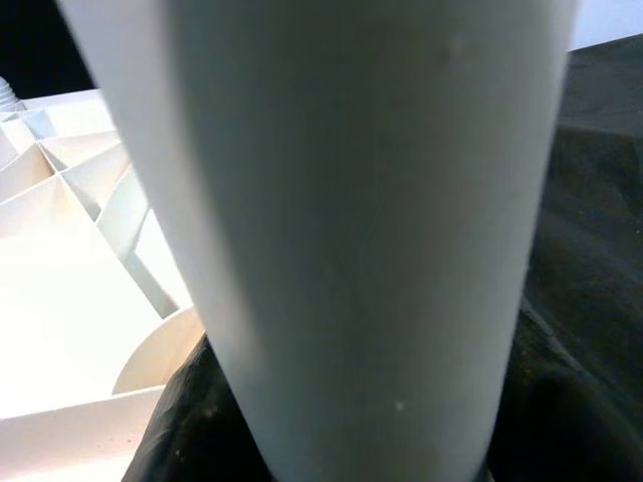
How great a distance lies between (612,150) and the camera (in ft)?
1.141

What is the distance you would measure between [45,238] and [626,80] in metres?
0.607

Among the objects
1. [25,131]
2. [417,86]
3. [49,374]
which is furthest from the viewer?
[25,131]

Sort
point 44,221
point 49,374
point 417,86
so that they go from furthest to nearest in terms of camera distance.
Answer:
point 44,221
point 49,374
point 417,86

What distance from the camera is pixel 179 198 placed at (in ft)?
0.182

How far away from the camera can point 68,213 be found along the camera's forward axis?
274mm

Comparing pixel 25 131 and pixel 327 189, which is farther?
pixel 25 131

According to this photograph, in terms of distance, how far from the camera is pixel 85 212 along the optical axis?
274 mm

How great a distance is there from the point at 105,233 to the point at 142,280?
0.192ft

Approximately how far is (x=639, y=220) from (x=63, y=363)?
34.4 centimetres

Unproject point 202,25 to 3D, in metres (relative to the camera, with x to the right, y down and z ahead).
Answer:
(-0.012, -0.021, 0.041)

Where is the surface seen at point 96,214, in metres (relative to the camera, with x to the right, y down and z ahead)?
(-0.160, -0.016, 0.288)

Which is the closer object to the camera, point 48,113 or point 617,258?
point 617,258

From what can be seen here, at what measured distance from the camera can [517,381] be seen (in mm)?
60

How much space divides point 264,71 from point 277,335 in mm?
33

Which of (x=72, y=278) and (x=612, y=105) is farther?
(x=612, y=105)

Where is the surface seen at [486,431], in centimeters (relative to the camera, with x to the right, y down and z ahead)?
(2.5, 3.0, 6.1)

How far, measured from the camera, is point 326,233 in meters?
0.047

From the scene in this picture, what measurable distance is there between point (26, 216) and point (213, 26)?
0.288 meters

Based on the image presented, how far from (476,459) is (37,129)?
48.0cm

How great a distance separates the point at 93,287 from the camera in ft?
0.730

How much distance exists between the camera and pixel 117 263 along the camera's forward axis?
0.237 meters

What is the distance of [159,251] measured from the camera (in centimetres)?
25.1
